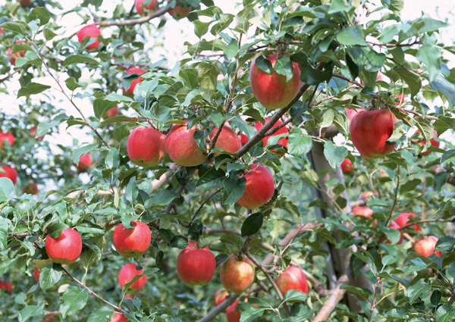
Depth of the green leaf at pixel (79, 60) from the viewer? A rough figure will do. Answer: 1.4 meters
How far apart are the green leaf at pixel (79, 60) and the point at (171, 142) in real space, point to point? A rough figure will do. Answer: 0.3 meters
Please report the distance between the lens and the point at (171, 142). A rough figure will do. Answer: 1.3 meters
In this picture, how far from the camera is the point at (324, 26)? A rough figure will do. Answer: 1.0 meters
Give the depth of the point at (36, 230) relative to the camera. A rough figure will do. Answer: 1.3 meters
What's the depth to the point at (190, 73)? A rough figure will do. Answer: 1.3 meters
